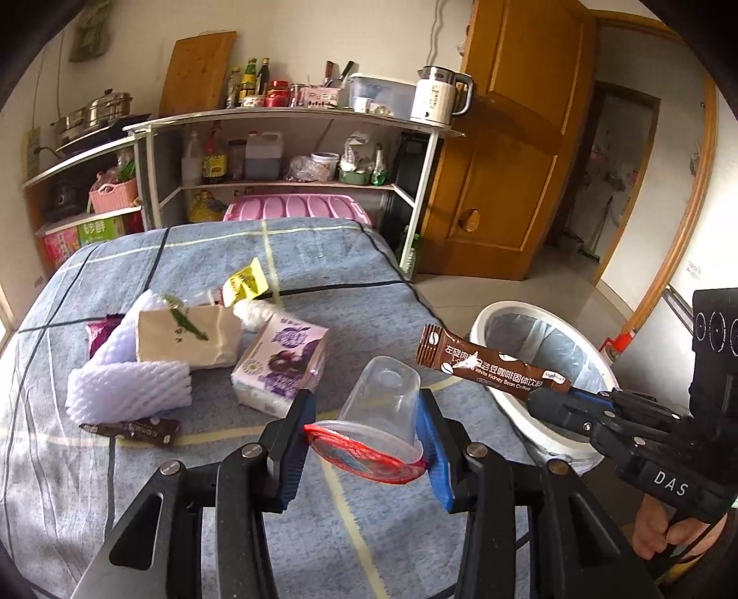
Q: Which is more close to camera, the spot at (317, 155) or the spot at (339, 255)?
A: The spot at (339, 255).
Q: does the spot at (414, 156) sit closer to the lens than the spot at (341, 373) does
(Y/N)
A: N.
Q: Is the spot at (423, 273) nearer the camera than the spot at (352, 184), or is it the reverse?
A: The spot at (352, 184).
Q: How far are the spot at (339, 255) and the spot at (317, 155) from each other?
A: 98.0 centimeters.
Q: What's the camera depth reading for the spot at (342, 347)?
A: 25.7 centimeters.
